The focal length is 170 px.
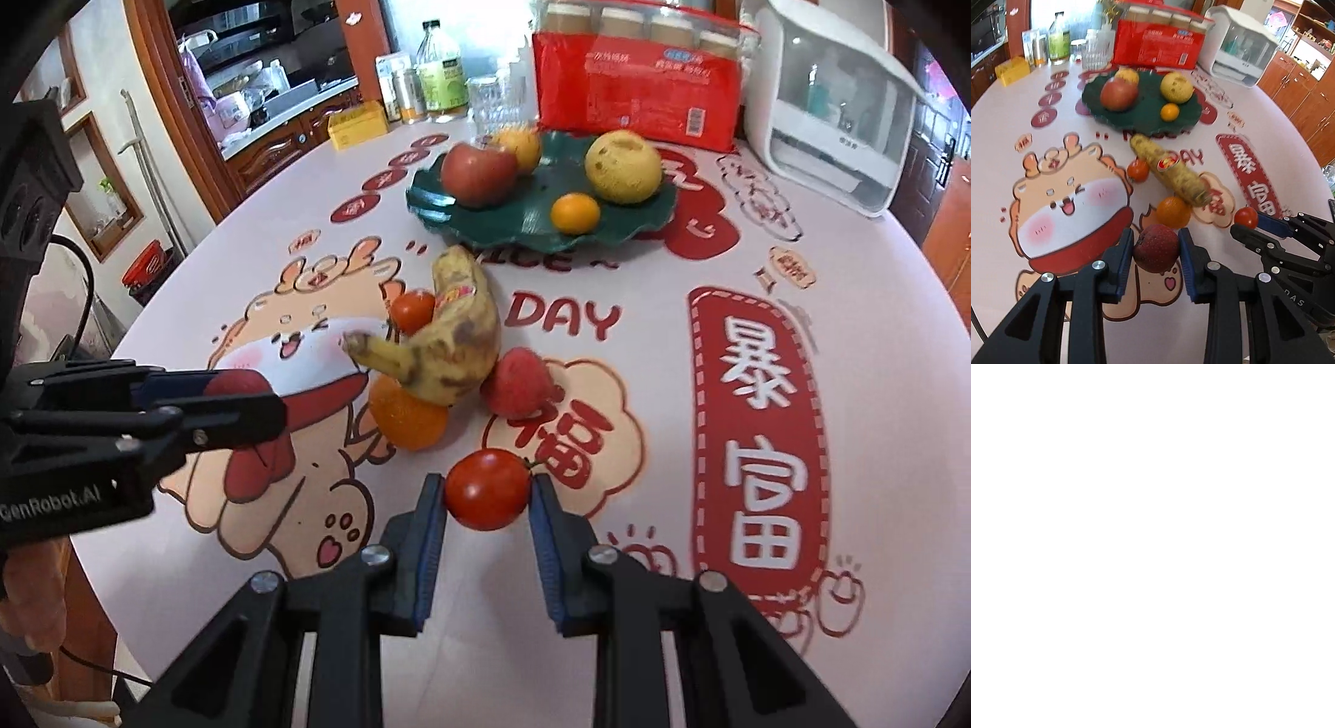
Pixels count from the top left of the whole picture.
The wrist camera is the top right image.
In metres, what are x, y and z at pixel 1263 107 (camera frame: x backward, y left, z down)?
(-0.502, -0.412, -0.285)

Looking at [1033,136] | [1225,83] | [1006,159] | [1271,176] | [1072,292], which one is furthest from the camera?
[1225,83]

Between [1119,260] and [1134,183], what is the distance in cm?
15.3

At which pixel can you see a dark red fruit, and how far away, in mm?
(1156, 248), 99 mm

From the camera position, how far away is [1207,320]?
0.152 meters

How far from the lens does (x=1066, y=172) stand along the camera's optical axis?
217mm

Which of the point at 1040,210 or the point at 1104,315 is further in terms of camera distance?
the point at 1040,210

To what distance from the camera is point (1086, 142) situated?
25.0cm

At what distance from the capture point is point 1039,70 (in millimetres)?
369

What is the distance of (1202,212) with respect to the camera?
0.747 feet

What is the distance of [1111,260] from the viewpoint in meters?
0.083

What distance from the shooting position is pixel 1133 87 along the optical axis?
0.264m

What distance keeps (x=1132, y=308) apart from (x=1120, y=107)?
29.4 cm

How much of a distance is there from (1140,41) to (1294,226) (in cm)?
52.5

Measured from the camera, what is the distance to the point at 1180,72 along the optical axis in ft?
1.549

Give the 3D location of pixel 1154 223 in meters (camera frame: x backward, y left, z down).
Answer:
(-0.207, -0.002, 0.050)

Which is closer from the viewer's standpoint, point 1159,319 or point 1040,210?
point 1159,319

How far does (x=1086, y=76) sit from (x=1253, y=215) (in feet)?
1.540

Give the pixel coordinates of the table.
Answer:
(986, 168)
